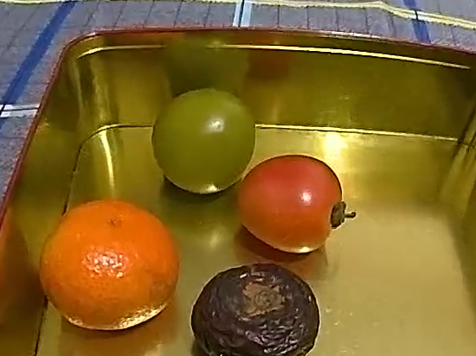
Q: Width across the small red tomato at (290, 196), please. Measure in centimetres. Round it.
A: The physical width of the small red tomato at (290, 196) comes out to 3 cm.
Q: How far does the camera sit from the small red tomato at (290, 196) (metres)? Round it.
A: The small red tomato at (290, 196) lies at roughly 0.16 m from the camera.
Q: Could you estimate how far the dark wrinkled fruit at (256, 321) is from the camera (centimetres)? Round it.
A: Seen from the camera, the dark wrinkled fruit at (256, 321) lies at a depth of 14 cm.
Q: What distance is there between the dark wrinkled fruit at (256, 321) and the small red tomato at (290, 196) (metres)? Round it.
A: Taking depth into account, the dark wrinkled fruit at (256, 321) and the small red tomato at (290, 196) are 0.04 m apart.
